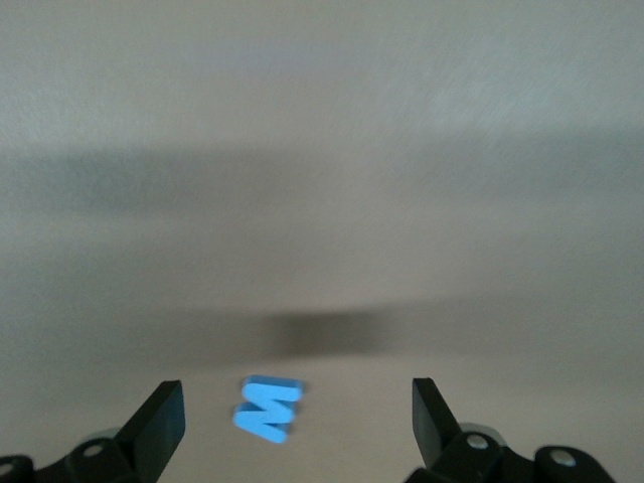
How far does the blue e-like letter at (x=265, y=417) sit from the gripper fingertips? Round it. 7 cm
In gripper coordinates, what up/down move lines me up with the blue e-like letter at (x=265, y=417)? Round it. 5 cm down
